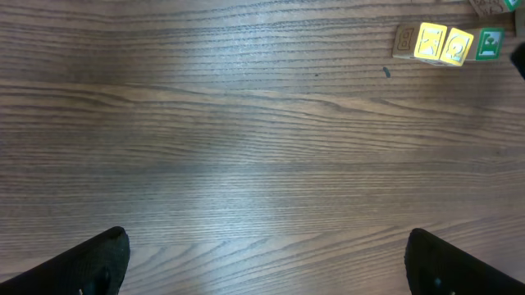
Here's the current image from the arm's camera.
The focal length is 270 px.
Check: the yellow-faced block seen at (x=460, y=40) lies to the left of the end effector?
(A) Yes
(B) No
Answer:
B
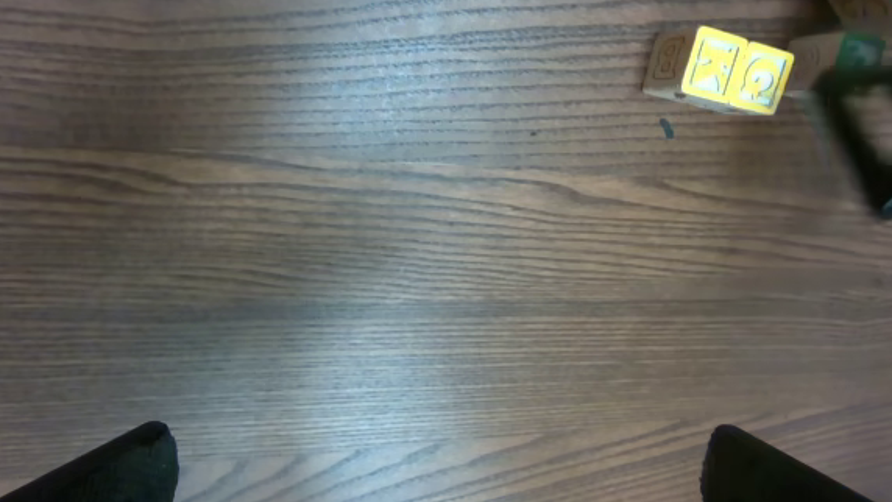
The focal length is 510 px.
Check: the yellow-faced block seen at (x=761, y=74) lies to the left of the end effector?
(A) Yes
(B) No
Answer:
B
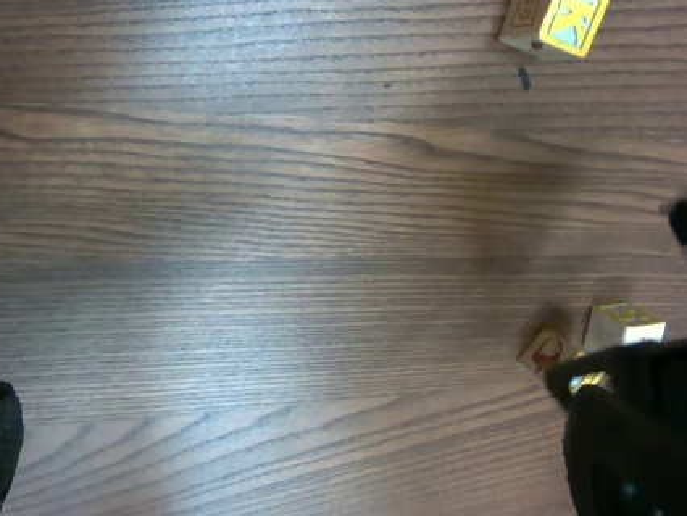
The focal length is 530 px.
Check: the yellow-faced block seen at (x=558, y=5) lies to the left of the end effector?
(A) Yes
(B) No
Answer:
B
